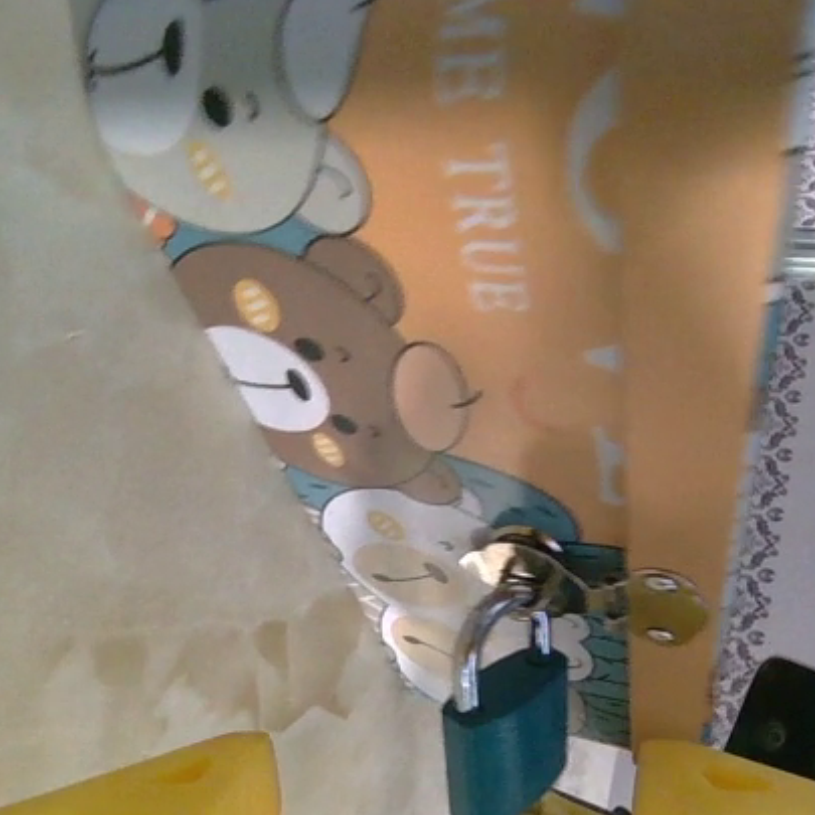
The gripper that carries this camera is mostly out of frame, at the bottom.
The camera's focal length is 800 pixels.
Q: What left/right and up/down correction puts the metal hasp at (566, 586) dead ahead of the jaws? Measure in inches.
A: 0.6 inches to the right and 0.3 inches up, then it's aligned.
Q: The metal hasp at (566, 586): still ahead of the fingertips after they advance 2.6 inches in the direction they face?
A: No.
